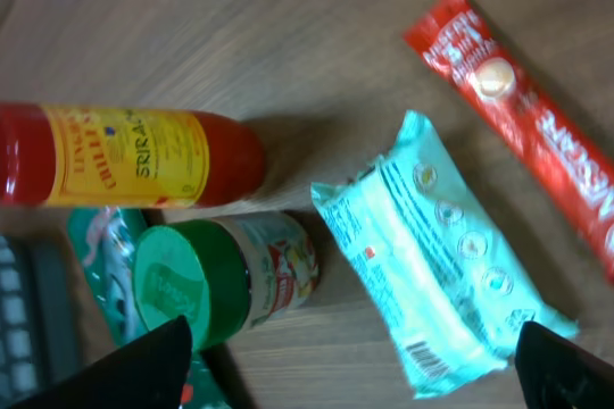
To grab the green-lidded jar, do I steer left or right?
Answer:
left
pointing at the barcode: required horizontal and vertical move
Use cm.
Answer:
3.5 to the right, then 6.5 down
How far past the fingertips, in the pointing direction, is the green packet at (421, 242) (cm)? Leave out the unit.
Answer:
6.7
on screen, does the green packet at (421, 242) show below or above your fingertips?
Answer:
above
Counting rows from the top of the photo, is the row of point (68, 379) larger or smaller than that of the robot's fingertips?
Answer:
larger
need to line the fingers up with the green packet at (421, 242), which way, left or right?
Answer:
right
